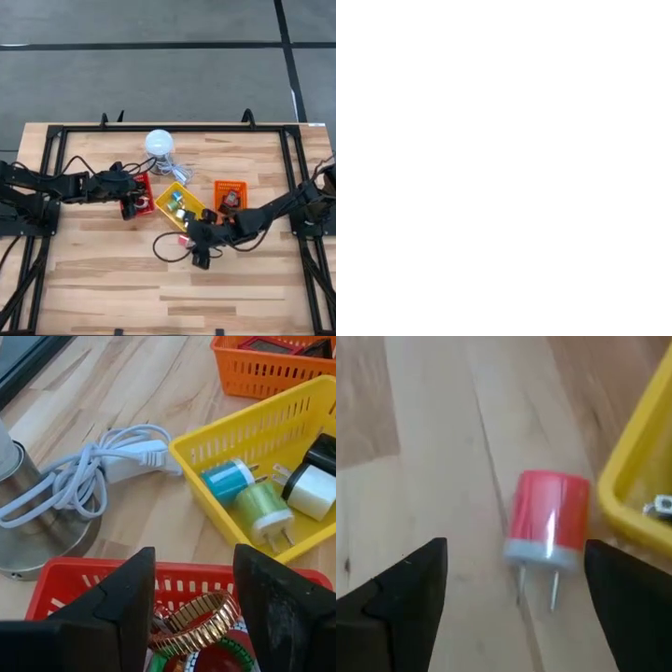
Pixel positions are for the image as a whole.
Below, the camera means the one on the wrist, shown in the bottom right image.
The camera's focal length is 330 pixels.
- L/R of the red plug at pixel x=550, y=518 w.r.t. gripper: right
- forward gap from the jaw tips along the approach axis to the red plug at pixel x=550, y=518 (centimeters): 1.8
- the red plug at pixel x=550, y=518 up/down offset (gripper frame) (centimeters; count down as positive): -0.5
